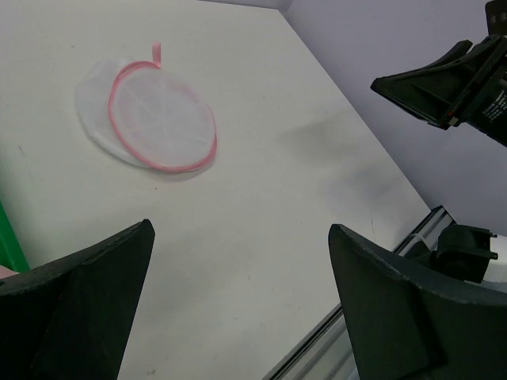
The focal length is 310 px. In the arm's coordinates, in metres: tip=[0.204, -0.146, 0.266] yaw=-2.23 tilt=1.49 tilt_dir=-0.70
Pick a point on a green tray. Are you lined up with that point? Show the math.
Green tray: pixel (13, 259)
Going straight down, the gripper lands at: (136, 323)
Offset right in the image ≈ -0.123 m
Offset up in the image ≈ 0.028 m
Image right, in the arm's axes = (cos(yaw), sin(yaw)) = (cos(-2.23), sin(-2.23)) = (-0.612, -0.790)
Image up, in the arm's axes = (-sin(yaw), cos(yaw)) = (0.790, -0.612)
Move = offset right × image right + offset up × image up = -0.123 × (-0.612, -0.790) + 0.028 × (0.790, -0.612) = (0.097, 0.080) m
New position = tip + move = (0.204, -0.146) + (0.097, 0.080) = (0.301, -0.066) m
Distance to move = √(0.097² + 0.080²) = 0.126 m
Lined up (within 0.02 m)? 0.126 ≥ 0.02, so no
